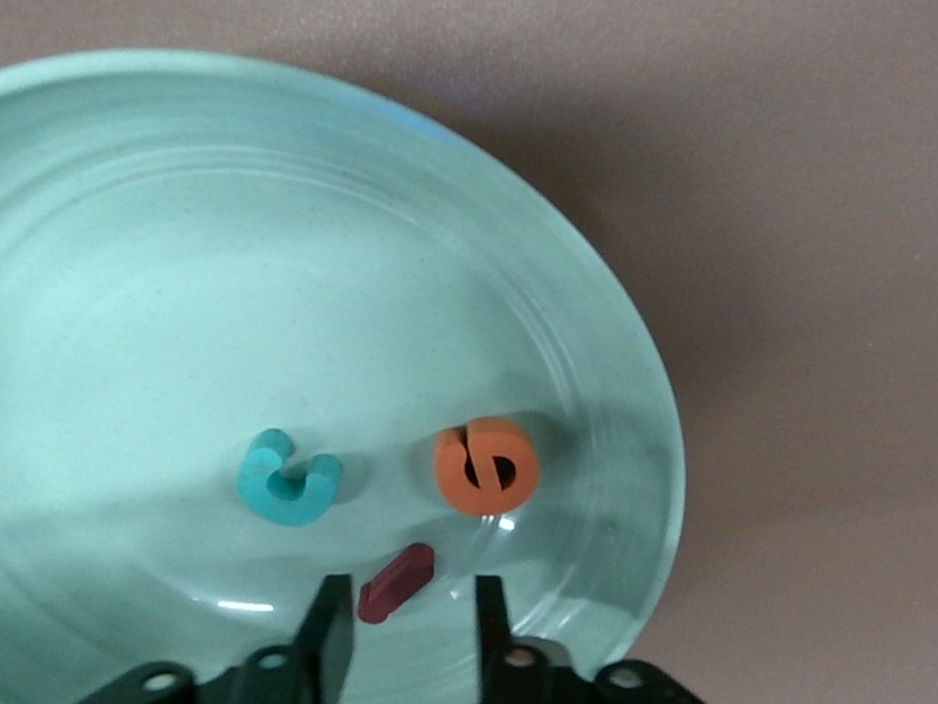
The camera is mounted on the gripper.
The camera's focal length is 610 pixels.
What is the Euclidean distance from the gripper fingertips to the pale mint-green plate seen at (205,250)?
approx. 10.5 cm
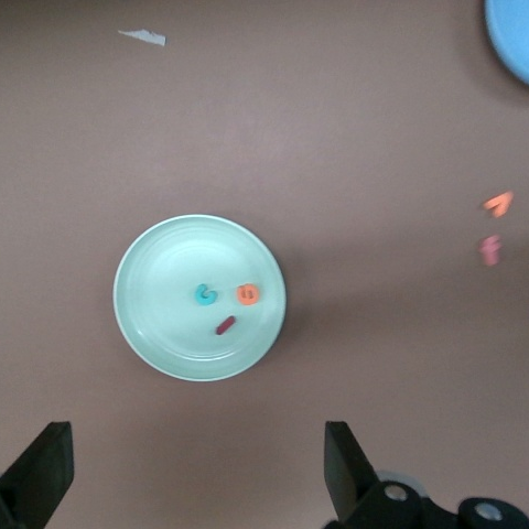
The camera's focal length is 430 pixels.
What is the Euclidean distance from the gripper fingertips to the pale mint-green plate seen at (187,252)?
approx. 35.0 cm
